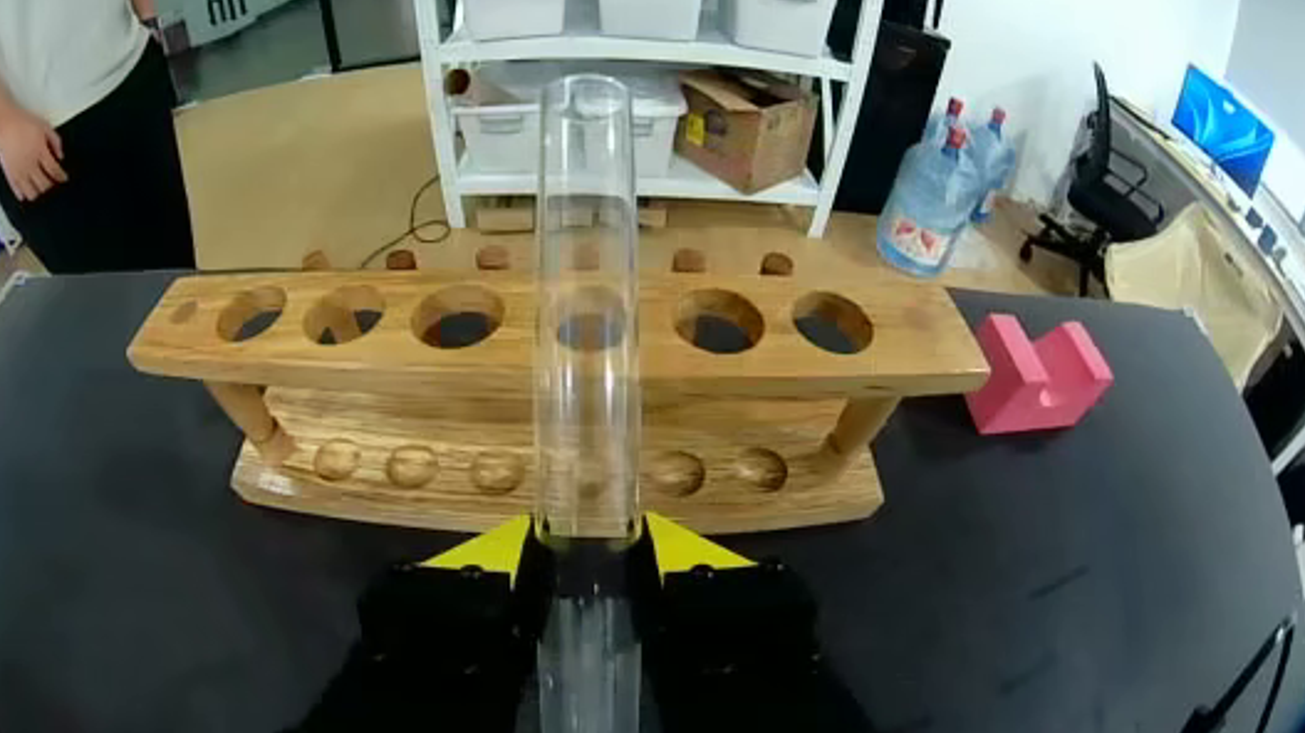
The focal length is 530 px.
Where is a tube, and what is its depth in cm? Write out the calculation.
Pixel: (585, 229)
Endpoints: (536, 489), (637, 489)
Apparent size = 637 - 536 = 101 px
Actual size ≈ 1.9 cm
Depth = focal length · actual size / apparent size = 530 · 1.9 / 101 = 10.0 cm
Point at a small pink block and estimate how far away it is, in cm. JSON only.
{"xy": [1043, 385], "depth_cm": 16.9}
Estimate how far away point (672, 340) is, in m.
0.115
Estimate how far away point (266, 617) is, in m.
0.133
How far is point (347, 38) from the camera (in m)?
2.646
